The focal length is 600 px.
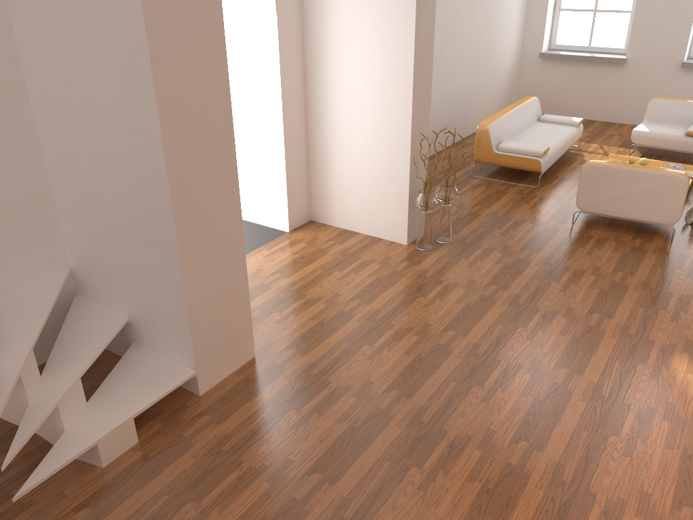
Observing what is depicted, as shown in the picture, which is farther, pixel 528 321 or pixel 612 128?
pixel 612 128

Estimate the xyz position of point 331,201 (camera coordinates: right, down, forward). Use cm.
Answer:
(-14, -58, 590)

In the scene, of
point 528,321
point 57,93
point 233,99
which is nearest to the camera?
point 57,93

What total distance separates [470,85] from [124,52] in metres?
6.67

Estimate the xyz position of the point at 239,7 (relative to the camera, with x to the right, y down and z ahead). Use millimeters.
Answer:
(-921, -2185, 5187)

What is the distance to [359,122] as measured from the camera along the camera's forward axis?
17.6 feet

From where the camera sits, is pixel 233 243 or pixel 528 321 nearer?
pixel 233 243

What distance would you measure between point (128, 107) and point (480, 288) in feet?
9.87

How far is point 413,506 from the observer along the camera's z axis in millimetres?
2901

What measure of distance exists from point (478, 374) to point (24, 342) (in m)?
2.64

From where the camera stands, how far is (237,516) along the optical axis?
2.85 meters

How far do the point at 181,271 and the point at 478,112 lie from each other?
22.9ft

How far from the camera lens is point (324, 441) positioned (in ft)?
10.8

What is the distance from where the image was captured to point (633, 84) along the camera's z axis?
9358 mm

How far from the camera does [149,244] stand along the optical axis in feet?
11.0

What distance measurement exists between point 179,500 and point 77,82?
221cm

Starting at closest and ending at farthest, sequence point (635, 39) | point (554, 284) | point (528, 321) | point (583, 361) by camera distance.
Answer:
1. point (583, 361)
2. point (528, 321)
3. point (554, 284)
4. point (635, 39)

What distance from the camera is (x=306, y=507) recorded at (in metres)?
2.90

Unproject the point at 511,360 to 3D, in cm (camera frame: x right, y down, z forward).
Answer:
(108, 66, 395)

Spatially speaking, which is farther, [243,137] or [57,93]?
[243,137]

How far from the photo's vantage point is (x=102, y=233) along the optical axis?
359cm

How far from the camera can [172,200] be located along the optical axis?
10.2ft

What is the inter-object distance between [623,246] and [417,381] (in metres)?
2.88
